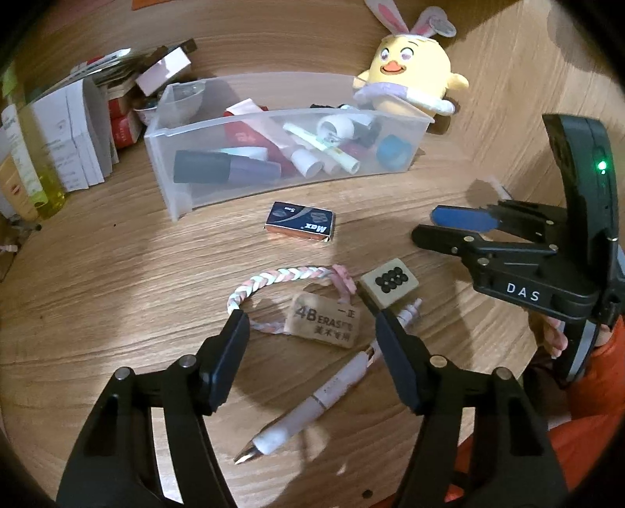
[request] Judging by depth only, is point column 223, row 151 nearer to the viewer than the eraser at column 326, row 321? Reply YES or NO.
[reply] NO.
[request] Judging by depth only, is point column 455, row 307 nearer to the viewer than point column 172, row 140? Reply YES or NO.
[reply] NO.
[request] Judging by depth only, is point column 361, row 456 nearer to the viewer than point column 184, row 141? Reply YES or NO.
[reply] YES.
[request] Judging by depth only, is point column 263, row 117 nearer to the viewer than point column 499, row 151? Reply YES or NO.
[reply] YES.
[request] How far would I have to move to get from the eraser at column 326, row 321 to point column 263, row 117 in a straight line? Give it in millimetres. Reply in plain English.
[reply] They're about 133 millimeters apart.
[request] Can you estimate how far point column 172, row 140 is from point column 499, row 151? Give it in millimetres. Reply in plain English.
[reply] 439 millimeters
